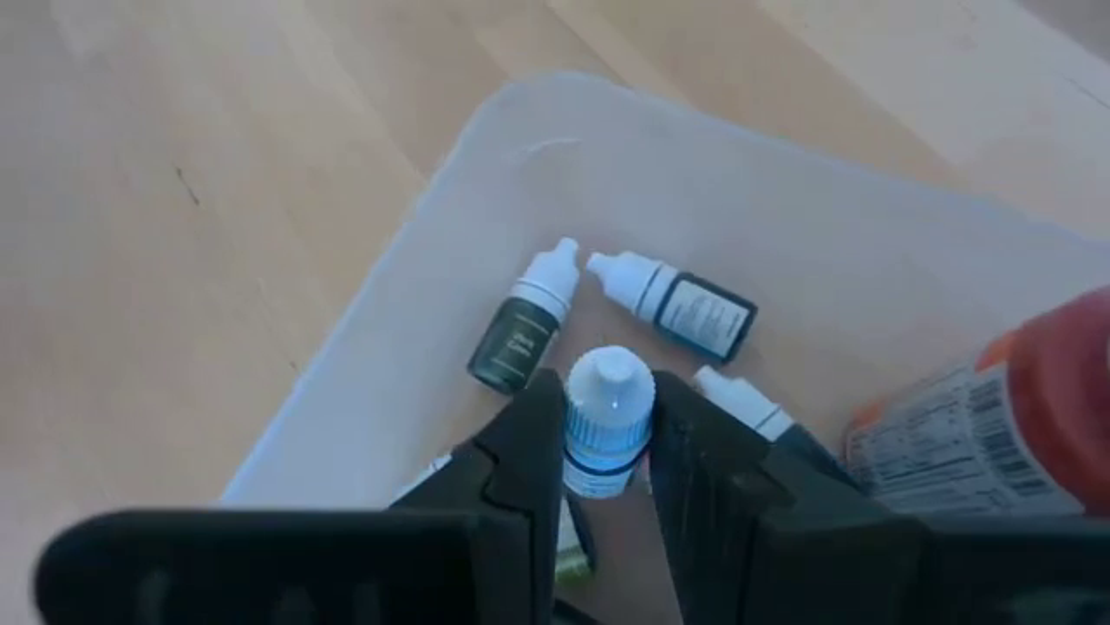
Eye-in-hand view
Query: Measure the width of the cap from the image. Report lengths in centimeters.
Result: 1.4 centimetres
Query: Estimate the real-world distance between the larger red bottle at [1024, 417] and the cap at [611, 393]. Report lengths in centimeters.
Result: 6.6 centimetres
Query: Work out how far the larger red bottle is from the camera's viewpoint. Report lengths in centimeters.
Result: 8.8 centimetres
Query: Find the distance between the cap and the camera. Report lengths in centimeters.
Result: 9.0 centimetres
